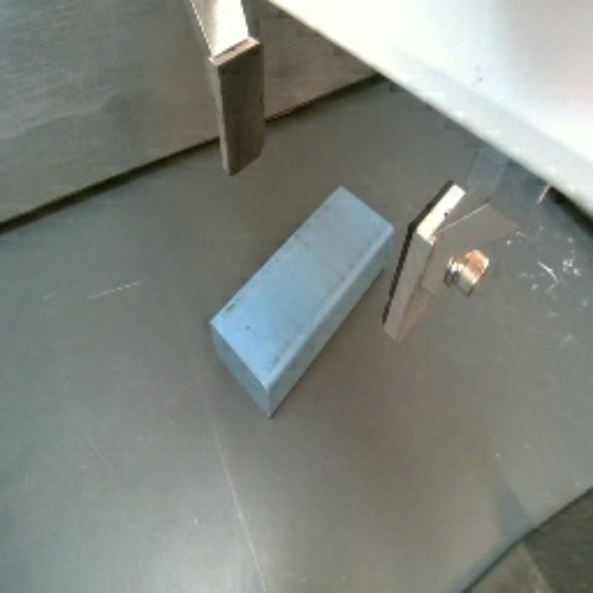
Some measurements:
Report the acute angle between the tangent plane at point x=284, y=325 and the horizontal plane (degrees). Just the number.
1
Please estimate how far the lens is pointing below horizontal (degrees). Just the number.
54
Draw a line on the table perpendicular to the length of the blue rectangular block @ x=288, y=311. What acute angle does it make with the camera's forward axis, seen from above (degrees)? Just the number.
47
